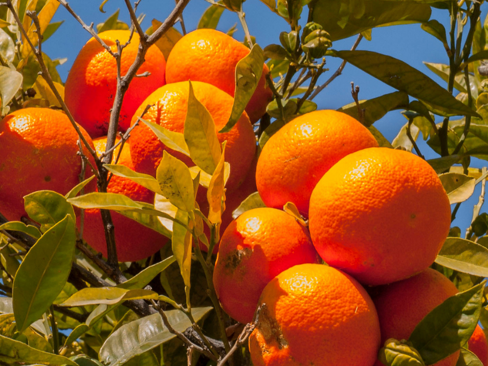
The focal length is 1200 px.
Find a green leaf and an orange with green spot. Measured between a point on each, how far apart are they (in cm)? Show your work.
Green leaf: pixel (406, 81), depth: about 69.4 cm
Orange with green spot: pixel (314, 333), depth: about 55.1 cm
Offset in the image plane: about 15.5 cm
Depth offset = 69.4 - 55.1 = 14.3 cm
Straight-line distance = sqrt(offset in the image plane^2 + depth offset^2) = sqrt(15.5^2 + 14.3^2) = 21.1 cm
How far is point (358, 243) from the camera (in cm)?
56.7
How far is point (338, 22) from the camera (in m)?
0.684
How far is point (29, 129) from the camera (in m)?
0.657
